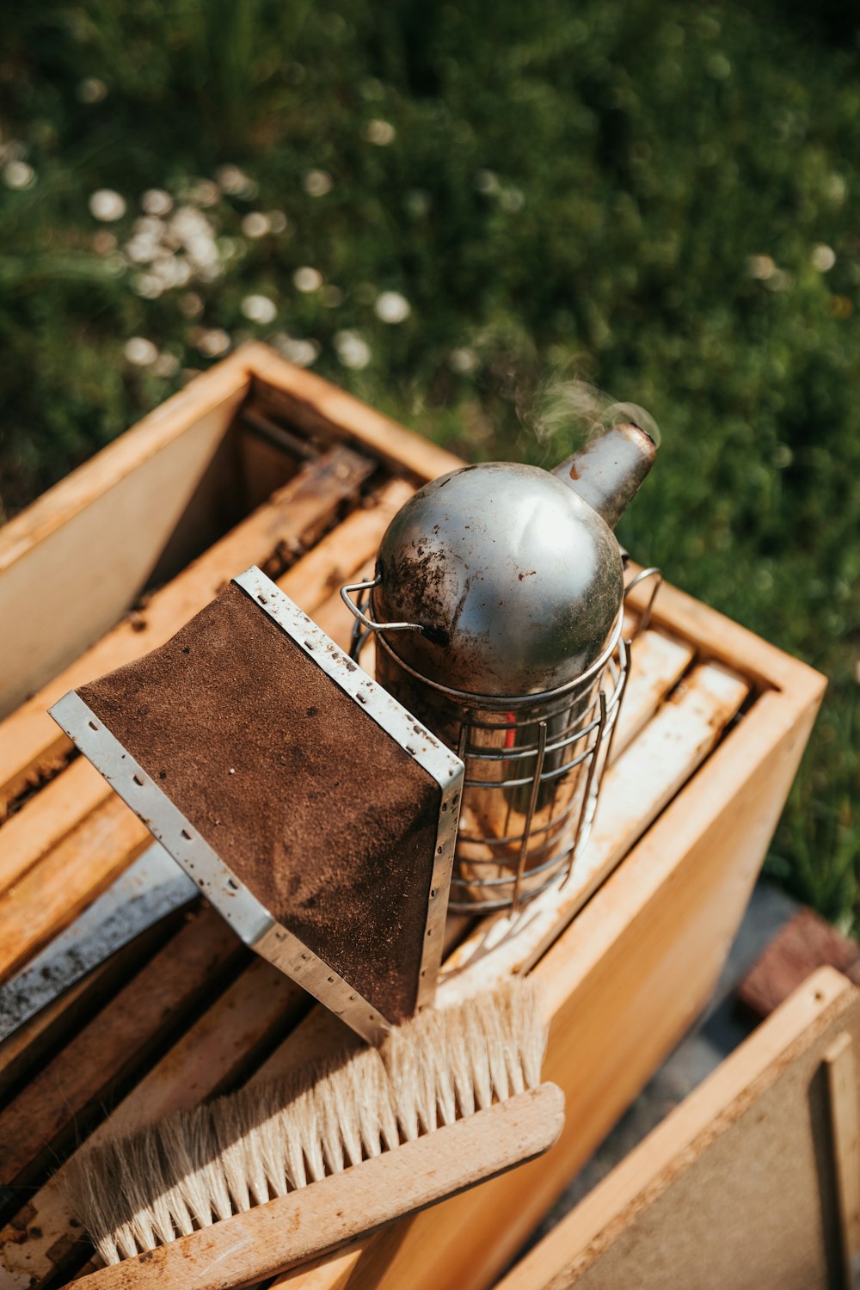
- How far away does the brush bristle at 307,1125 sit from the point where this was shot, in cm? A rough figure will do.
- ~75 centimetres
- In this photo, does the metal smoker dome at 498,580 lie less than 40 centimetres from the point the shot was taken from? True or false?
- false
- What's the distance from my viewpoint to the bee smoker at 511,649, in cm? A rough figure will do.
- ~69 centimetres
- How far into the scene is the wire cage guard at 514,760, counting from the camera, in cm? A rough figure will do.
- ~75 centimetres
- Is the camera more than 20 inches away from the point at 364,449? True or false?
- true
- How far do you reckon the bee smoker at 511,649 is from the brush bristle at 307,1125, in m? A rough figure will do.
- ~0.24 metres
